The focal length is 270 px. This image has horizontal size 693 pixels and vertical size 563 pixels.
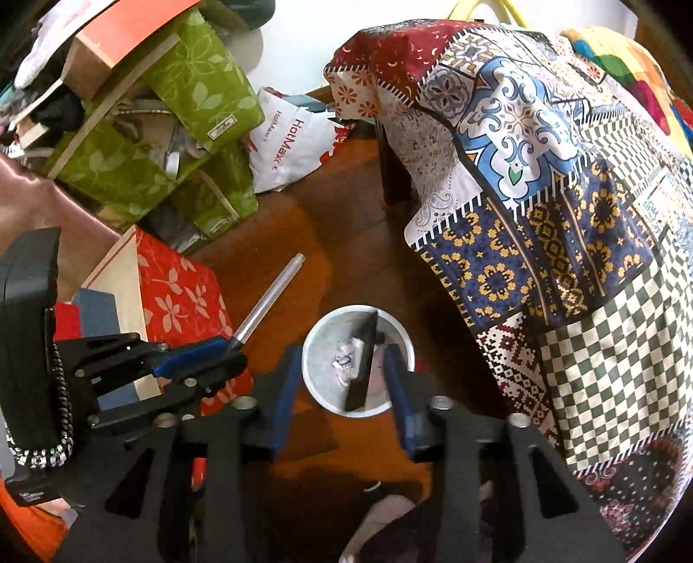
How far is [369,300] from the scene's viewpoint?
0.64 m

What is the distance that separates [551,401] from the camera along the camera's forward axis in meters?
0.20

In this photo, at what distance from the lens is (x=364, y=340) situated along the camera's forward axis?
1.901ft

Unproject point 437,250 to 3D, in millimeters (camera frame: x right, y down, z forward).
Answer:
(103, -38, 264)

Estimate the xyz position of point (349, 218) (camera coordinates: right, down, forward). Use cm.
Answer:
(3.0, -18.5, 71.0)

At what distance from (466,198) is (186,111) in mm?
464

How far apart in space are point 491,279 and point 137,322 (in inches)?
21.08

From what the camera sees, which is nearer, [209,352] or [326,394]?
[209,352]

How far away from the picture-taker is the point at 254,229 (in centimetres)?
76.6

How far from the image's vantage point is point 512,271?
0.758 feet

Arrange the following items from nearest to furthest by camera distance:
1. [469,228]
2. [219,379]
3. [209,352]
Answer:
[219,379] < [209,352] < [469,228]

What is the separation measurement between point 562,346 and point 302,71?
1.06 metres

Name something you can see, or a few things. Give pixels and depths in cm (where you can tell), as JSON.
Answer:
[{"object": "white bin", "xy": [405, 347]}, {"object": "black clip", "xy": [361, 363], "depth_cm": 56.8}]

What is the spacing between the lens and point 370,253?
0.67 metres

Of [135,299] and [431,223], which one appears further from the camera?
[135,299]

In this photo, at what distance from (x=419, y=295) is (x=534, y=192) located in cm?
44.4

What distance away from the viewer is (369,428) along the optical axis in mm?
549

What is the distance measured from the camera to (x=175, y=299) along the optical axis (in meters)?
0.49
